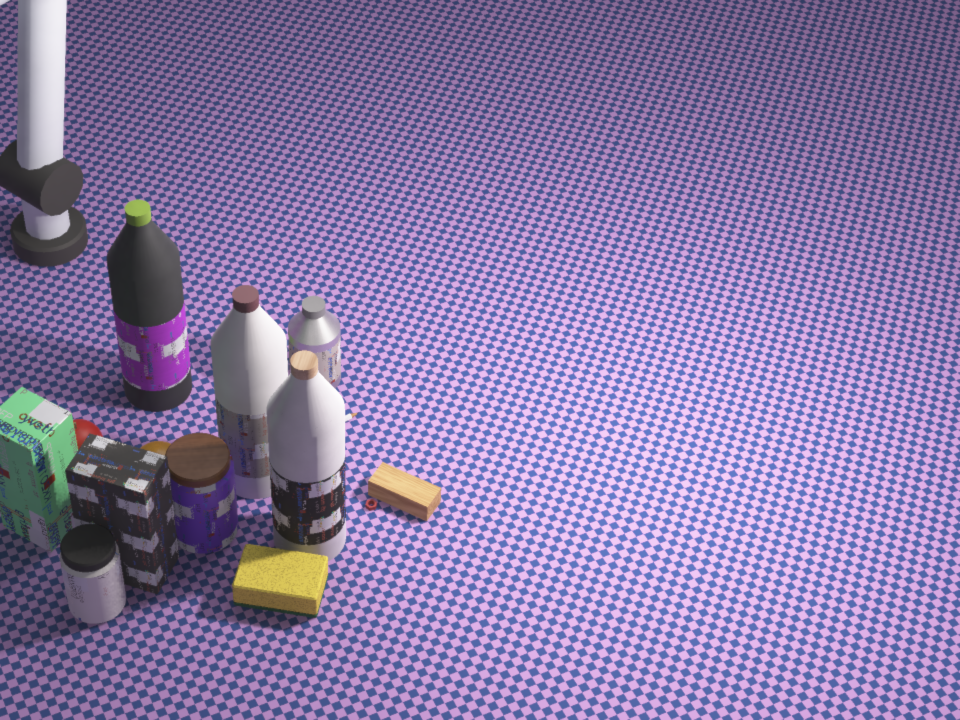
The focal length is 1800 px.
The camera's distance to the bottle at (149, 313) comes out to 2.2 metres.
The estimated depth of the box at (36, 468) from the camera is 2.1 metres.
